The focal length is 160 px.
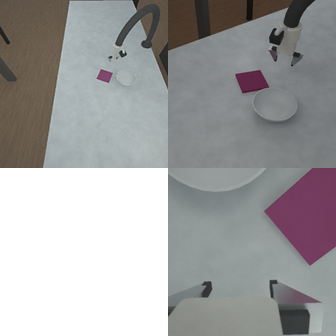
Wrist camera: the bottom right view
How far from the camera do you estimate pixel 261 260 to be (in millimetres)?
223

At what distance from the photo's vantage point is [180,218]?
20.6cm

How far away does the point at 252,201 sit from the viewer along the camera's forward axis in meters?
0.197

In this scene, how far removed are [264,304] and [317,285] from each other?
0.598 ft

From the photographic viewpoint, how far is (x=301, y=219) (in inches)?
7.66

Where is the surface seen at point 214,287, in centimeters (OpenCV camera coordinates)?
(-5.4, 5.2, 23.9)

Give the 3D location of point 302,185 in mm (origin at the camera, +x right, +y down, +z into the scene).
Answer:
(58, -76, 182)

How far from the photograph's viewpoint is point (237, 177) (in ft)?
0.556

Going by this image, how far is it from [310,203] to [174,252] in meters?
0.185

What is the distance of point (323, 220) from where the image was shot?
0.194m

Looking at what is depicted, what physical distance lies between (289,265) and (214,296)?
0.120 metres

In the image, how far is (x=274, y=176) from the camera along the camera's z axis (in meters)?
0.187

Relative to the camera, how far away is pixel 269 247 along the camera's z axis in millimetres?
216

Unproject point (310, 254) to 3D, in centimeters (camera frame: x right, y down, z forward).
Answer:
(7.7, 0.4, 21.0)

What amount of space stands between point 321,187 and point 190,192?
153mm

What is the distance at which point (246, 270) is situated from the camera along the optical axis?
0.229m
